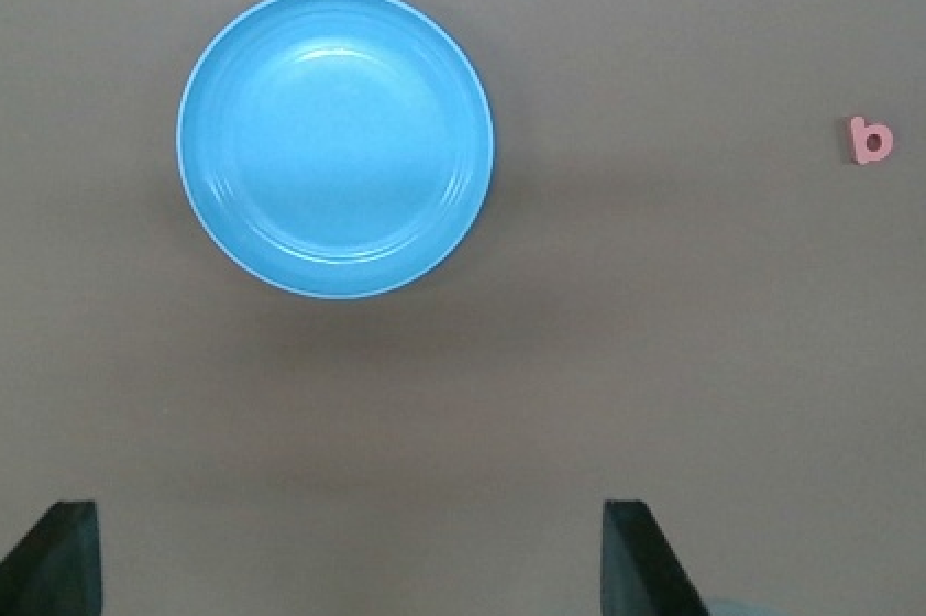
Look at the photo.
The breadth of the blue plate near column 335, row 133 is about 0.196 m.
